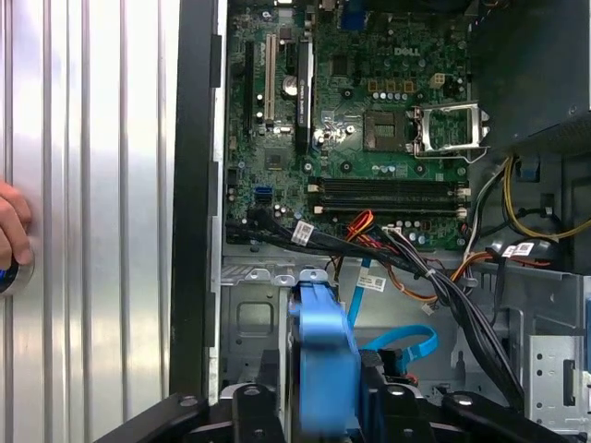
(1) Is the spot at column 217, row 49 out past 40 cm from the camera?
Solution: No.
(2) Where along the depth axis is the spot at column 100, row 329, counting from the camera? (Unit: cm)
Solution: 37.6 cm.
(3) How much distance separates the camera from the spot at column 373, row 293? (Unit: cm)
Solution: 38.1 cm.
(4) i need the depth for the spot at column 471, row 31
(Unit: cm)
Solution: 37.4 cm.
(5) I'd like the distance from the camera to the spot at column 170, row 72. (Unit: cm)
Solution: 38.3 cm.
